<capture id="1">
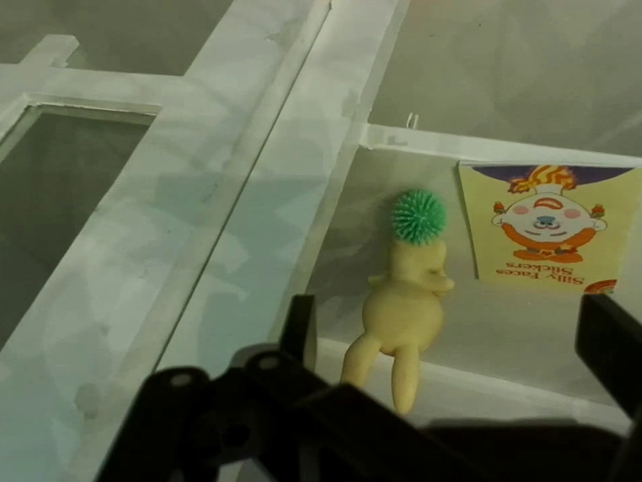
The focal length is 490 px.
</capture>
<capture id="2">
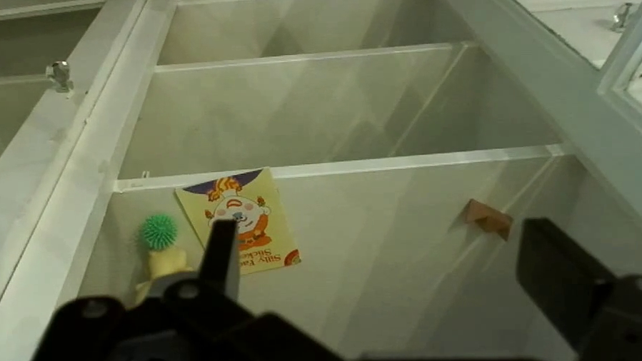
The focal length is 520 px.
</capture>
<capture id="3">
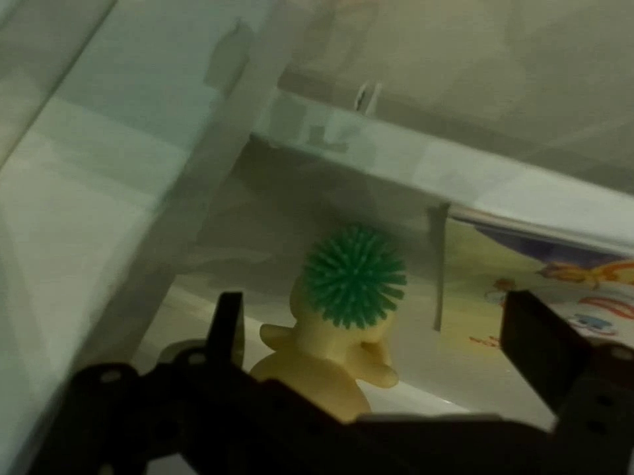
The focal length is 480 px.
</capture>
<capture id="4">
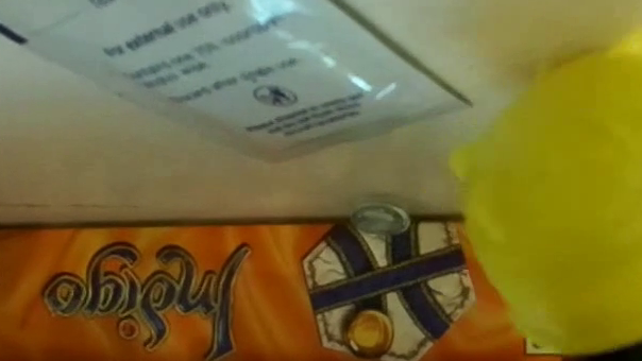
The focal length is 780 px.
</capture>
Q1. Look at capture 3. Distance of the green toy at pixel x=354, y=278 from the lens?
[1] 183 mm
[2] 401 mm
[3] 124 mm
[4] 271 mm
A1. 1

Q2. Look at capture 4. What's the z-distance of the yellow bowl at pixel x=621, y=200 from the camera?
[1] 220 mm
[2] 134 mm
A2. 2

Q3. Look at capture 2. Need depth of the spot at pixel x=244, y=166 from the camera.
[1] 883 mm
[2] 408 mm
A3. 1

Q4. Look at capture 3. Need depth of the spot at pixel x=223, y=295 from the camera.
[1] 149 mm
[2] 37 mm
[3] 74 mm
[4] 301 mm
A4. 1

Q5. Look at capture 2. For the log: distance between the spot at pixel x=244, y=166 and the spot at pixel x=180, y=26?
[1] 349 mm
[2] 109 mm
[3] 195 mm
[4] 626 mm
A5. 1

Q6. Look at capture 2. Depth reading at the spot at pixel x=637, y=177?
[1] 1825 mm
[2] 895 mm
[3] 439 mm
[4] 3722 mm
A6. 3

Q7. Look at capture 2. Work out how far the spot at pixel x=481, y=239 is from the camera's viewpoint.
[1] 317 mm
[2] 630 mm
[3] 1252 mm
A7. 2

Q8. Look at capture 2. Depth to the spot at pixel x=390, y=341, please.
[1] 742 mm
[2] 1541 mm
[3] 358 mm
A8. 1

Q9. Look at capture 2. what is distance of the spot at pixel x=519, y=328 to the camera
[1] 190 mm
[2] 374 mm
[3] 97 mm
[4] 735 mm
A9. 4

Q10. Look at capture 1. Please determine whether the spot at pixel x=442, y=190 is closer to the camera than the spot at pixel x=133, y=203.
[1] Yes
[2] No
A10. 2

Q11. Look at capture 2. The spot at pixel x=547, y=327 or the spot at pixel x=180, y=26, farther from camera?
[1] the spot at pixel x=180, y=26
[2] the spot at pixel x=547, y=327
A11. 1

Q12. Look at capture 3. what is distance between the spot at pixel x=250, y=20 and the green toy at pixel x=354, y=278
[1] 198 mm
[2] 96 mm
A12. 2

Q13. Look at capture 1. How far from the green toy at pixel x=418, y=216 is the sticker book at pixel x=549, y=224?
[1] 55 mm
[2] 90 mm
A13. 2

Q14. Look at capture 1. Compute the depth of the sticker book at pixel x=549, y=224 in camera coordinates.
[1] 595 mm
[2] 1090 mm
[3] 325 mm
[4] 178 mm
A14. 3

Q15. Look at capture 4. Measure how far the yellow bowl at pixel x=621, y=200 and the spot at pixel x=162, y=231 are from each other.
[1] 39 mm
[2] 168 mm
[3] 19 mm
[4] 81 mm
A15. 2

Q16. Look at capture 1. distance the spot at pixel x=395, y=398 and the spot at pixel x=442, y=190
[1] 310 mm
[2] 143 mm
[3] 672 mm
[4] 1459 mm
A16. 2

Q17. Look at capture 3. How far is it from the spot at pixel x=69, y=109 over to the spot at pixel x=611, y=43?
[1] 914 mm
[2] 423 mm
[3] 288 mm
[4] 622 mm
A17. 2

